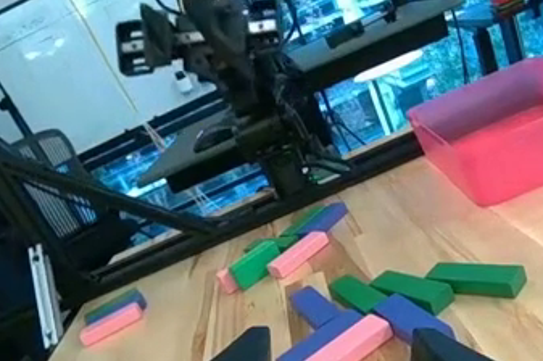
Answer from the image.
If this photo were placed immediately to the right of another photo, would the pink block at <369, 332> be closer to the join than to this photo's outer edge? no
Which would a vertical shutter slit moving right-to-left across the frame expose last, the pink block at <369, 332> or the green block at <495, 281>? the pink block
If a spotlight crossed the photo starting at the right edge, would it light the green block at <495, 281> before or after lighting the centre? before
